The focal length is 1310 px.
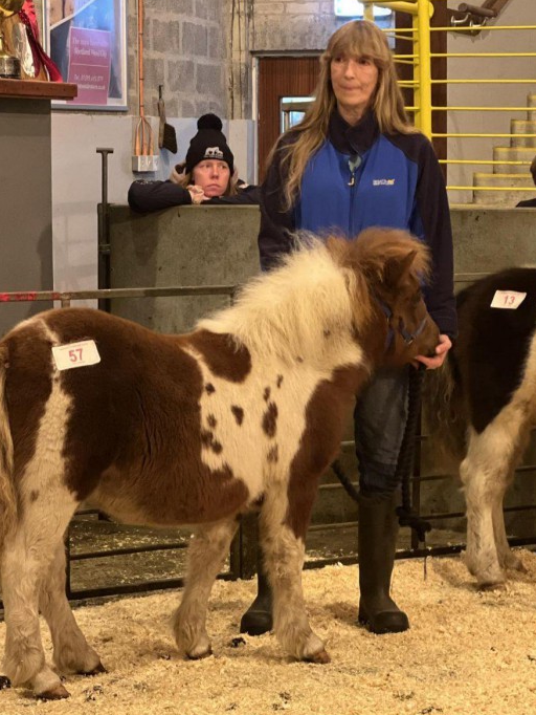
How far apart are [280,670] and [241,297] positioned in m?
1.12

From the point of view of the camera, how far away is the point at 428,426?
204 inches

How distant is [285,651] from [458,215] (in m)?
2.47

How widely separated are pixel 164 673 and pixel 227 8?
7786 millimetres

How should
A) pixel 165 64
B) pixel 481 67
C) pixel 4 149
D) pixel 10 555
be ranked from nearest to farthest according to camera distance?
pixel 10 555, pixel 4 149, pixel 481 67, pixel 165 64

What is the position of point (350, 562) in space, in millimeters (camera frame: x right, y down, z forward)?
(335, 833, 5362)

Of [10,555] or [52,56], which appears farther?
[52,56]

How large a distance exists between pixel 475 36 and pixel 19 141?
11.7 feet

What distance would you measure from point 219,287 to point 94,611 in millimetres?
1236

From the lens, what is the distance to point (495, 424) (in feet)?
16.3

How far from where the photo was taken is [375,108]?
13.4 feet

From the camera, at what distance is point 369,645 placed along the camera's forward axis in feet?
13.9

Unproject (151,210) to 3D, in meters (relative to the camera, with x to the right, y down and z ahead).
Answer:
(-0.58, -0.73, 6.50)

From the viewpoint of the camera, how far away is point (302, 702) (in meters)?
3.66

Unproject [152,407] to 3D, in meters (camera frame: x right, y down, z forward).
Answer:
(-0.32, 0.14, 3.66)

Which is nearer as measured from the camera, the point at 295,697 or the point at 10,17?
the point at 295,697

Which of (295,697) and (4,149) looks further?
(4,149)

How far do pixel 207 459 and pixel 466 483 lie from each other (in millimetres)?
1585

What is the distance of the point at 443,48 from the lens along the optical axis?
7608 millimetres

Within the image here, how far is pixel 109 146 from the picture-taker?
8.98 m

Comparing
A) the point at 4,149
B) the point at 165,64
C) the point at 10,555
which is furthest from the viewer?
the point at 165,64

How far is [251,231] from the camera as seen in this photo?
6.26 meters

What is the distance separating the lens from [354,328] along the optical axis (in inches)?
155
